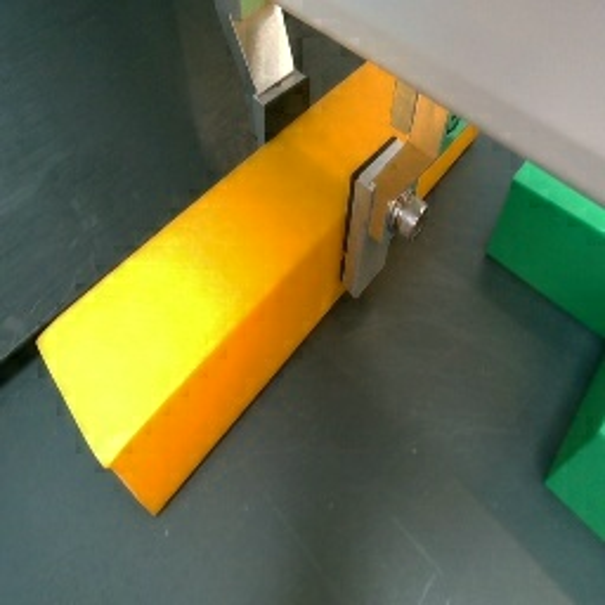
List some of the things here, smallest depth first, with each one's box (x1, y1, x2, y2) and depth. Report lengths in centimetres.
green block: [546, 362, 605, 539]; 10.1 cm
green block: [487, 163, 605, 336]; 13.4 cm

